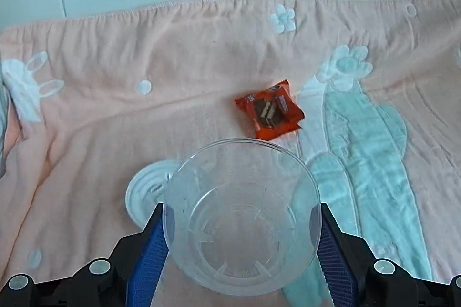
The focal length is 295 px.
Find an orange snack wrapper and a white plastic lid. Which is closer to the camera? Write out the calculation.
Orange snack wrapper: pixel (270, 114), depth ≈ 38.6 cm
White plastic lid: pixel (147, 191), depth ≈ 30.4 cm
Comparison: 30.4 < 38.6
Answer: white plastic lid
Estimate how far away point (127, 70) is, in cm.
37.3
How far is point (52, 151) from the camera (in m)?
0.33
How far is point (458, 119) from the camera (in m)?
0.44
